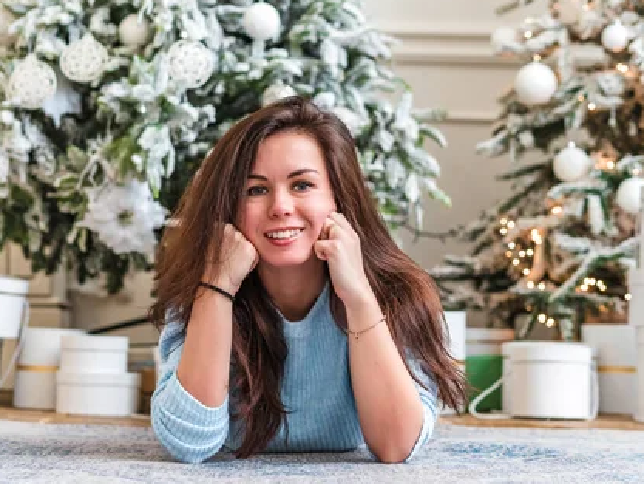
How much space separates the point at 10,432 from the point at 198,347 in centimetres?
80

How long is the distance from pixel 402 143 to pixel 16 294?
3.24ft

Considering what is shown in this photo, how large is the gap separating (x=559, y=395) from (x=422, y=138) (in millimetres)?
709

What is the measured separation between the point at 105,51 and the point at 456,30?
4.43 feet

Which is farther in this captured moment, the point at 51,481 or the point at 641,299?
the point at 641,299

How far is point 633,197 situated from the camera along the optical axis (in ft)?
10.3

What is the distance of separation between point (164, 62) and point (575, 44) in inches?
53.6

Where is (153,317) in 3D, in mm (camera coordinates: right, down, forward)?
(-249, 112, 1912)

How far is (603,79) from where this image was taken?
328cm

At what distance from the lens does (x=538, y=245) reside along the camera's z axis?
10.9 ft

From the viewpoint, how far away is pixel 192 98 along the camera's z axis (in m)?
2.99

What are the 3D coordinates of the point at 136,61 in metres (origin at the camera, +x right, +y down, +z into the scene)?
(-0.40, -0.39, 2.81)

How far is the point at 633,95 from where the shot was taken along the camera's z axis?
3.38 meters

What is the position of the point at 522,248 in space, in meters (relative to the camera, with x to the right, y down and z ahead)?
(0.52, 0.02, 3.39)

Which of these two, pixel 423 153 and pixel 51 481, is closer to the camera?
pixel 51 481

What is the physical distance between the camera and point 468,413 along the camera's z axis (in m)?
3.11

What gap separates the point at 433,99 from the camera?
3917mm

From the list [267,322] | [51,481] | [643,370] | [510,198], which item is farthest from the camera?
[510,198]

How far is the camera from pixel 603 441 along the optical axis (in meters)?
2.35

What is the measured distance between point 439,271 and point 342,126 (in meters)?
1.60

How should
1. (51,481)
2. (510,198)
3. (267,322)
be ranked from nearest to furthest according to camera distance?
(51,481)
(267,322)
(510,198)

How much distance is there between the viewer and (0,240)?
3.02m
